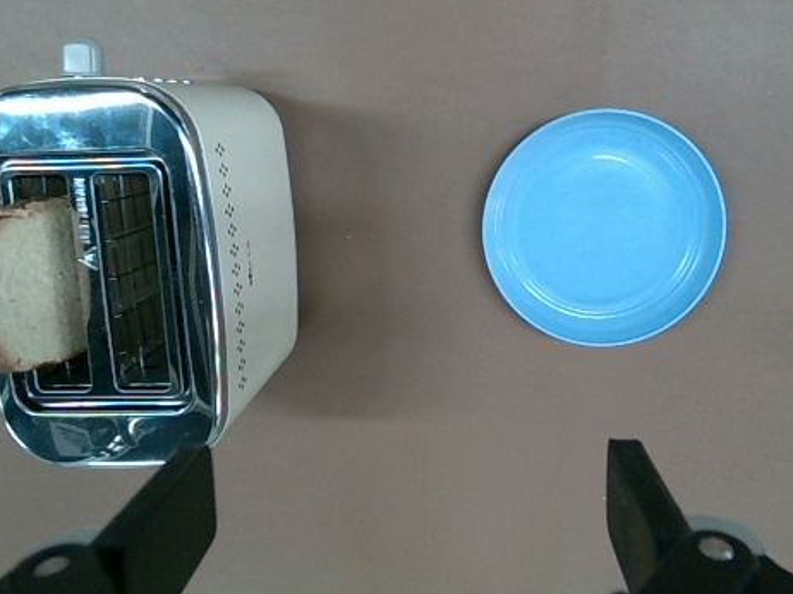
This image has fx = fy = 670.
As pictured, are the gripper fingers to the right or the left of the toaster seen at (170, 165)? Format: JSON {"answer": "right"}
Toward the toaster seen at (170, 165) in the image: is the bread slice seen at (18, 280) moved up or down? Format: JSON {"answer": "up"}
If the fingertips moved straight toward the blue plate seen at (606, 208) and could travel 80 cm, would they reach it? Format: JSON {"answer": true}
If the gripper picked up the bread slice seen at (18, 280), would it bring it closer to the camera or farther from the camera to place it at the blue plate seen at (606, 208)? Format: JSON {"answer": "farther"}
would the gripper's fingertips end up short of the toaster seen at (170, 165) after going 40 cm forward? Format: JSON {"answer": false}
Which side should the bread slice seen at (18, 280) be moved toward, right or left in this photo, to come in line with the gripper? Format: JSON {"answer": "right"}
